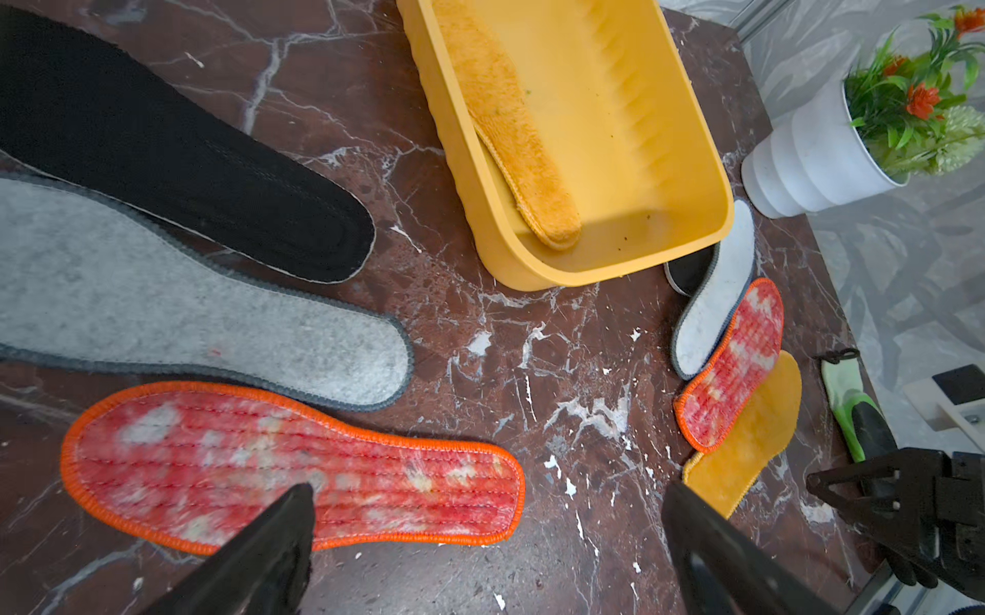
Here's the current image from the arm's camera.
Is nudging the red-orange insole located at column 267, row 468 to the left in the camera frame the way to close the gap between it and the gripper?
No

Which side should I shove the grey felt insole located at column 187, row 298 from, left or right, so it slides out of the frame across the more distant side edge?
Left

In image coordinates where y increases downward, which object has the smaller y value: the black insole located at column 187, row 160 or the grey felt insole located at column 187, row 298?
The black insole

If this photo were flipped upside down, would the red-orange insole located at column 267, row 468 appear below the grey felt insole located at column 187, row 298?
No

